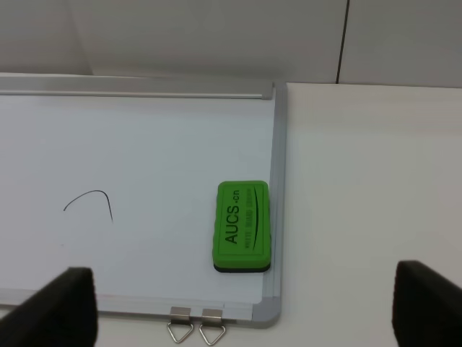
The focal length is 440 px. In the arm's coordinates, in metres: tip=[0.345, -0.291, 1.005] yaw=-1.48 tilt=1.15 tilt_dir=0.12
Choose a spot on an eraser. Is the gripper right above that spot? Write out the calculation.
Eraser: pixel (243, 226)
Where the gripper would land: below the picture
Gap right in the picture ≈ 0.000 m
Gap up in the picture ≈ 0.217 m
Picture right, in the arm's axes = (cos(yaw), sin(yaw)) = (cos(-1.48), sin(-1.48)) = (0.091, -0.996)
Picture up, in the arm's axes = (-sin(yaw), cos(yaw)) = (0.996, 0.091)
Move = gap right * picture right + gap up * picture up = 0.000 * (0.091, -0.996) + 0.217 * (0.996, 0.091) = (0.216, 0.020) m
Goal = tip + move = (0.345, -0.291) + (0.216, 0.020) = (0.561, -0.271) m
Distance to move = sqrt(0.216^2 + 0.020^2) = 0.217 m
Lined up (within 0.02 m)? 0.217 >= 0.02, so no
